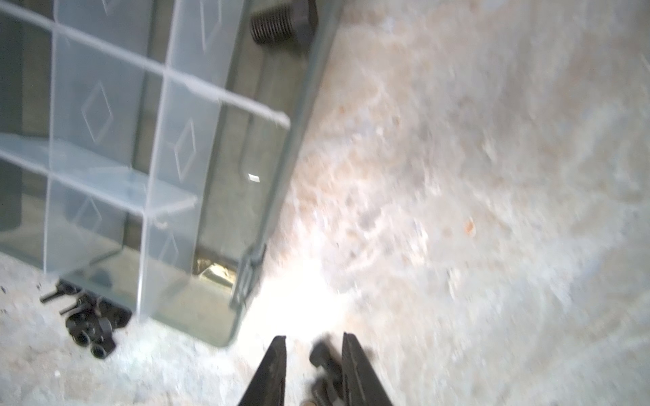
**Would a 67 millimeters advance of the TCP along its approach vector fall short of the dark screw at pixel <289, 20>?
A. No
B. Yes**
B.

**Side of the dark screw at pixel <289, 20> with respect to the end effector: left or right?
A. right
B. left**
B.

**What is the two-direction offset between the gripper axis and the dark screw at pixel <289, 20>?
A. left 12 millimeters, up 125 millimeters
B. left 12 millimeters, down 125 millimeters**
A.

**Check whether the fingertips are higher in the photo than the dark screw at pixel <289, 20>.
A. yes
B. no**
B.

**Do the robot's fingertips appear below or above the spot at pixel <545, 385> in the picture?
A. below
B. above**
B.

